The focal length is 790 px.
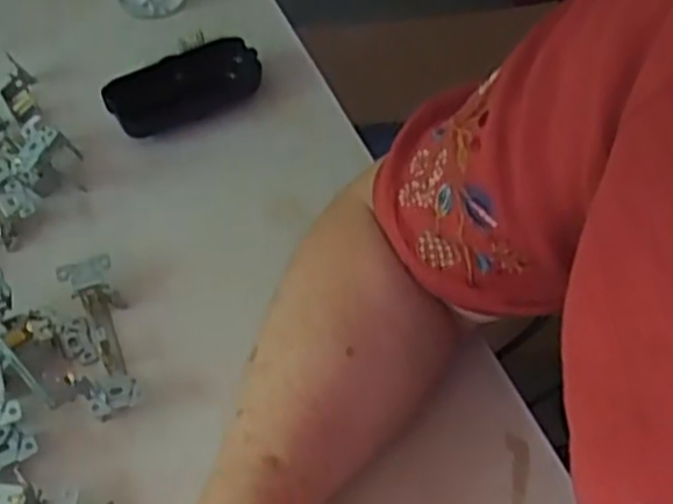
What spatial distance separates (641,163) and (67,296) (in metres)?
0.319

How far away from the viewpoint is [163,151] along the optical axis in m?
0.556

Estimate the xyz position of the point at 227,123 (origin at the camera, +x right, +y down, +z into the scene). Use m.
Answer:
(-0.081, -0.093, 0.581)

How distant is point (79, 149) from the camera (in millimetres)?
550

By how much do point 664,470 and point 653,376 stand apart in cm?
2.9

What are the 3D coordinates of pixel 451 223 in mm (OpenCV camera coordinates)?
(49, -12, 364)

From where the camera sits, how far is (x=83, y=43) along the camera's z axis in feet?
2.084

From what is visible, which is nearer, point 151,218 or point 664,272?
point 664,272

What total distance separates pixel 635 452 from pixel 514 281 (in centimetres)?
12.0

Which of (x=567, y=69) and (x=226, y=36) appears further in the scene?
(x=226, y=36)

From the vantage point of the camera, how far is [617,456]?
0.267 metres

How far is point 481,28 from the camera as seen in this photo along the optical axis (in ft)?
4.428

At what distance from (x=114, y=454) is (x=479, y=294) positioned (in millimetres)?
207

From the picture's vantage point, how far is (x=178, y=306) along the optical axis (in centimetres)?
47.7

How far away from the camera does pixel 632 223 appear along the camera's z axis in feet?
0.865

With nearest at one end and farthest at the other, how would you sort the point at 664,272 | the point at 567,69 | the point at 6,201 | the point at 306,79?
the point at 664,272 < the point at 567,69 < the point at 6,201 < the point at 306,79

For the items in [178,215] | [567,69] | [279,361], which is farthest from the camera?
[178,215]

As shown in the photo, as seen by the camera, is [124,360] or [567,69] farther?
[124,360]

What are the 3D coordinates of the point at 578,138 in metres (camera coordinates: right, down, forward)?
(0.081, -0.038, 0.293)

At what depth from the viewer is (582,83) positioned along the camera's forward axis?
290mm

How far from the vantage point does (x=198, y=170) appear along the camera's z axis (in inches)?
21.99

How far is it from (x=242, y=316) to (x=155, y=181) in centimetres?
13.6

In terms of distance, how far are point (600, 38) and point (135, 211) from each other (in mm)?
329
